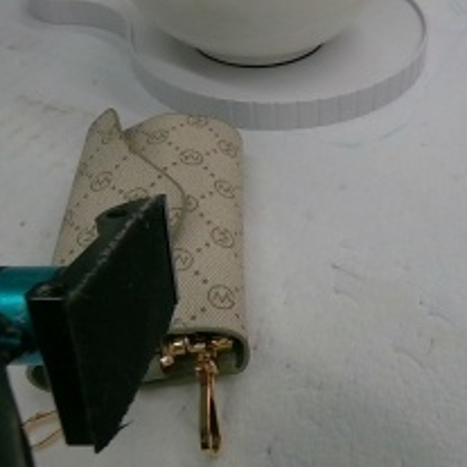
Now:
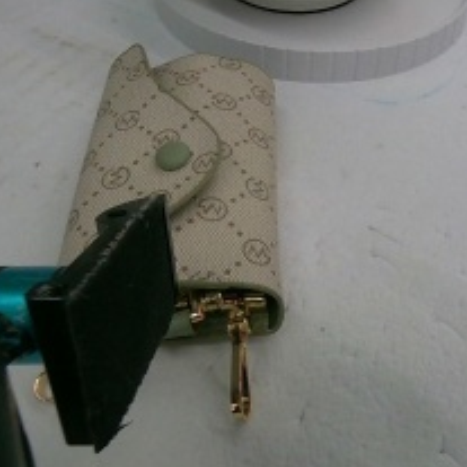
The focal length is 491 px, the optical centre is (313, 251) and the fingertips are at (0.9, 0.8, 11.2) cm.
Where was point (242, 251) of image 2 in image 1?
[207, 297]
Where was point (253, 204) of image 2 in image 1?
[218, 251]
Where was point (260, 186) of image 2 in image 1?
[225, 234]
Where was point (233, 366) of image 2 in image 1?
[202, 405]
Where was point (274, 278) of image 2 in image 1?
[238, 321]
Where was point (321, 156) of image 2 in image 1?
[287, 200]
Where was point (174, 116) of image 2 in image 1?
[143, 175]
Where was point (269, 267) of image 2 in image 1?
[233, 310]
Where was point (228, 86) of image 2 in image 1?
[196, 142]
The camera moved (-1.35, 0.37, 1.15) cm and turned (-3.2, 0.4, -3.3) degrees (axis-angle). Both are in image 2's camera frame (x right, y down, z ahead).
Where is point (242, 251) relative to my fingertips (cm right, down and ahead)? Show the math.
Same point in image 1: (207, 297)
Lens distortion: small
Without the rotation = (207, 297) rotated by (3.2, -0.4, 3.3) degrees = (202, 263)
Parallax in x = 202 - 242 = -40 px
Pixels from centre = 202 - 313 = -111 px
Depth = (focal length × move right - pixels from centre × move ahead) / parallax = (491 × (-1.35) - (-111) × 1.15) / (-40) = (-662.85 - (-127.65)) / (-40) = -535.2 / (-40) = 13.4 cm
Right of the camera = (x - centre x) × depth / focal length = (242 - 313) × 13.4 / 491 = -1.9 cm
Down from the camera = (y - centre y) × depth / focal length = (251 - 251) × 13.4 / 491 = 0.0 cm
Offset = (right, down, depth) - fingertips = (-1.9, 0.0, 13.4) - (0.9, 0.8, 11.2) = (-2.8, -0.8, 2.2) cm
If I closed now, would that point be between the fingertips? no
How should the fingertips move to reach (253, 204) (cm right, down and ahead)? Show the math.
Same point in image 1: (218, 251)
Lens distortion: small
Without the rotation = (218, 251) rotated by (3.2, -0.4, 3.3) degrees = (215, 218)
Parallax in x = 215 - 253 = -38 px
Pixels from centre = 215 - 313 = -98 px
Depth = (focal length × move right - pixels from centre × move ahead) / parallax = (491 × (-1.35) - (-98) × 1.15) / (-38) = (-662.85 - (-112.7)) / (-38) = -550.15 / (-38) = 14.5 cm
Right of the camera = (x - centre x) × depth / focal length = (253 - 313) × 14.5 / 491 = -1.8 cm
Down from the camera = (y - centre y) × depth / focal length = (204 - 251) × 14.5 / 491 = -1.4 cm
Offset = (right, down, depth) - fingertips = (-1.8, -1.4, 14.5) - (0.9, 0.8, 11.2) = (-2.7, -2.2, 3.3) cm
If I closed now, would that point be between the fingertips? no
